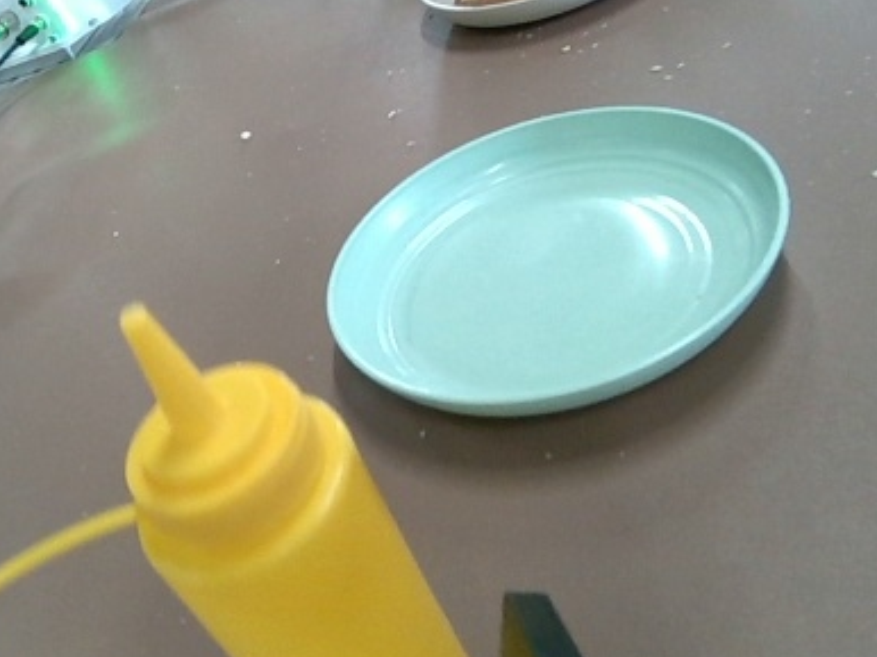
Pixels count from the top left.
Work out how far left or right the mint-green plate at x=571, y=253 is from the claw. Right by 131 mm.
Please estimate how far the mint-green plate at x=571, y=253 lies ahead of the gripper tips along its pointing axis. Around 243 mm.
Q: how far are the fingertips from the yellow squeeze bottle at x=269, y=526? Around 16 mm.
